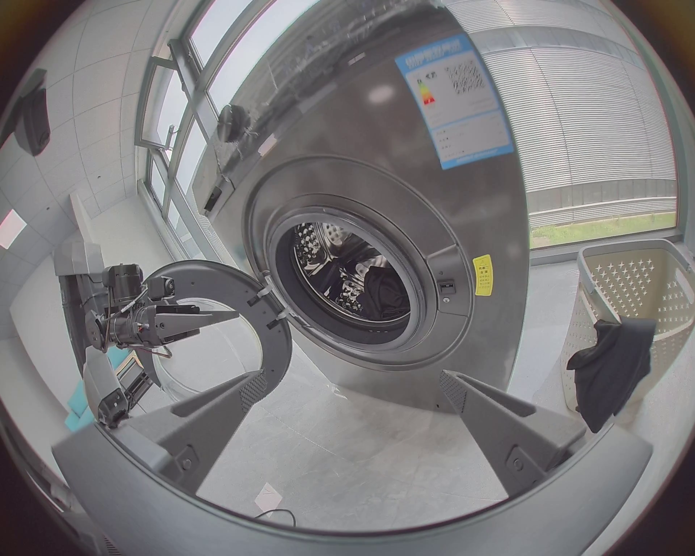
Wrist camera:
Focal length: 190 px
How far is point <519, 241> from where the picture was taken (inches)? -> 5.6 in
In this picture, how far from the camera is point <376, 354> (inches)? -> 15.9 in
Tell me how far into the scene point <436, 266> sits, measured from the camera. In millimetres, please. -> 215 mm
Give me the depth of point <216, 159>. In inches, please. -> 10.1 in
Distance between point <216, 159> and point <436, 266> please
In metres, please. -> 0.394 m
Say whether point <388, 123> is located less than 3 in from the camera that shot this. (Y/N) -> N
